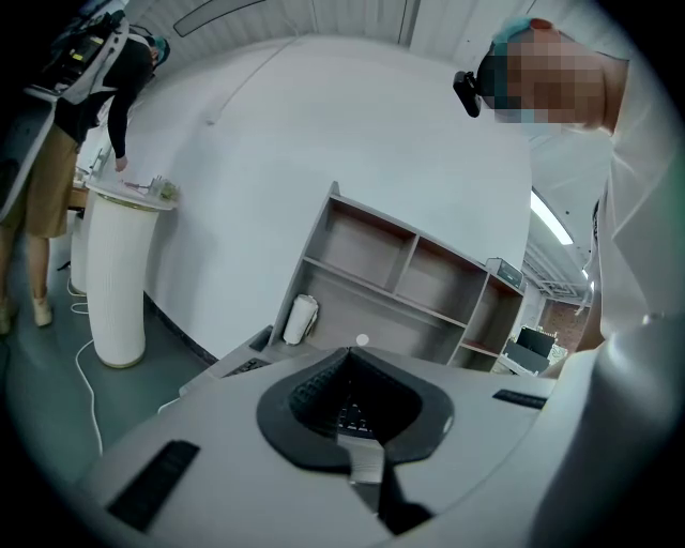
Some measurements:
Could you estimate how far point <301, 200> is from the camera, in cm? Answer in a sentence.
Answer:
From the lens, point <301, 200> is about 64 centimetres away.
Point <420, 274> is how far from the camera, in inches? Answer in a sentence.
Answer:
Point <420, 274> is at a depth of 25 inches.
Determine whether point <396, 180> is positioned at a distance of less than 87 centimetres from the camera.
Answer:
yes
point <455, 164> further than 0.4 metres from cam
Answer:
yes
